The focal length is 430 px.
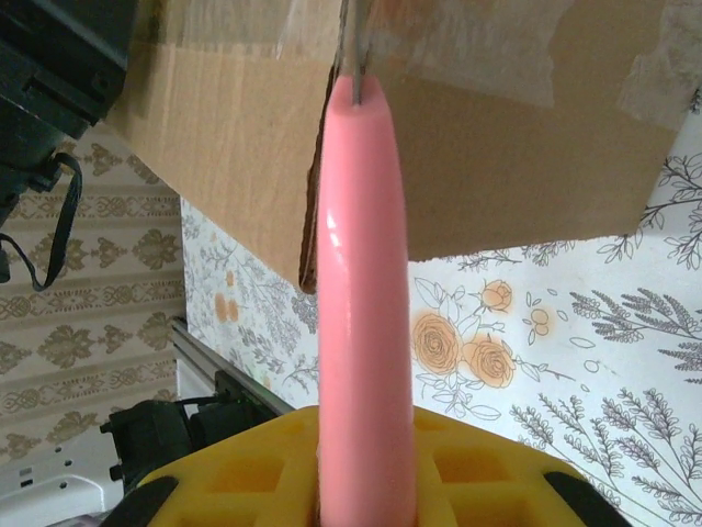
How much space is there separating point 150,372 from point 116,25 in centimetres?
70.1

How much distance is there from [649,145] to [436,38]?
0.12 meters

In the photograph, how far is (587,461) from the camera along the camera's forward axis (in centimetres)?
20.5

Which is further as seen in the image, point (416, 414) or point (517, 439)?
point (517, 439)

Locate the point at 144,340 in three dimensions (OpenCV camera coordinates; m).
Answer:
(-0.355, 0.131, 0.720)

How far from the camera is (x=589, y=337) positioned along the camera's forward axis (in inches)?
7.84

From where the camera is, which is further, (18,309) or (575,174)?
(18,309)

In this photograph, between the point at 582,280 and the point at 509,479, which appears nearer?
the point at 509,479

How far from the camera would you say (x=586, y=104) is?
122 millimetres

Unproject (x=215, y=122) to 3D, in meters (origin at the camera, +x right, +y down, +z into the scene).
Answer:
(-0.037, -0.038, 0.115)

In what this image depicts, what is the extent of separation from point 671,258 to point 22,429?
80.8cm

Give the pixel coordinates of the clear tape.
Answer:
(460, 44)

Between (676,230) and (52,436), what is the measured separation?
0.81m

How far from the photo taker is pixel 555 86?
0.11 metres

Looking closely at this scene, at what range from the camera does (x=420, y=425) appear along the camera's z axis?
0.08 m

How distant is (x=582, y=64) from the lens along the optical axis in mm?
115

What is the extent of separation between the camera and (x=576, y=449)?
0.684 feet

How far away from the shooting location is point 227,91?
108mm
